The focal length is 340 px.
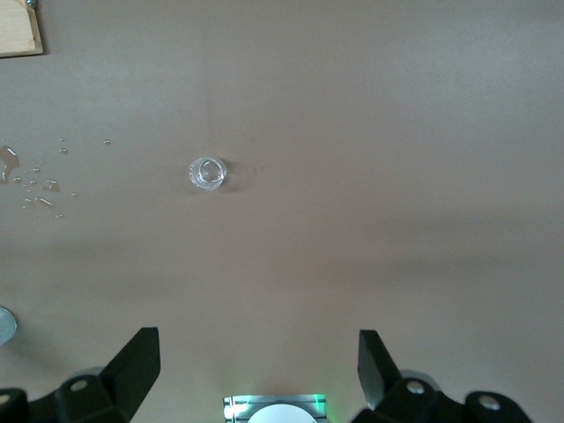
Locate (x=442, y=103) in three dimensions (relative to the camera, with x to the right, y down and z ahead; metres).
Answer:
(0.247, -0.171, 0.529)

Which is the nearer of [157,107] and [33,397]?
[157,107]

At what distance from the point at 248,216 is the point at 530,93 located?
1.592 feet

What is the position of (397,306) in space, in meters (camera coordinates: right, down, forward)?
(0.201, 0.167, 0.608)

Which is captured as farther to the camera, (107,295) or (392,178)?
(107,295)

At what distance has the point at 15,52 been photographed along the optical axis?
501mm

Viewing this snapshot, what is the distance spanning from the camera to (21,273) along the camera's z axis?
600 mm

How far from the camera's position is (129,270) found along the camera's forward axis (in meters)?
0.597

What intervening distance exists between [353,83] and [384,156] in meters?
0.124

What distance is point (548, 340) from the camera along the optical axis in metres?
0.621

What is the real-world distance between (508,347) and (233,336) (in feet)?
1.673

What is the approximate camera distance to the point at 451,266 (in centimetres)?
59.0

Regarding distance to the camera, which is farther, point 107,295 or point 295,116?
point 107,295

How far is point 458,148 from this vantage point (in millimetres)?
544

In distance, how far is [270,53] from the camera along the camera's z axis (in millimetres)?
514

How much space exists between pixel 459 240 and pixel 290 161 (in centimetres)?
31.8

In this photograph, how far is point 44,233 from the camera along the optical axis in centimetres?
58.3

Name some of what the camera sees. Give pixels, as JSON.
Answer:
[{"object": "glass", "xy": [207, 174]}]
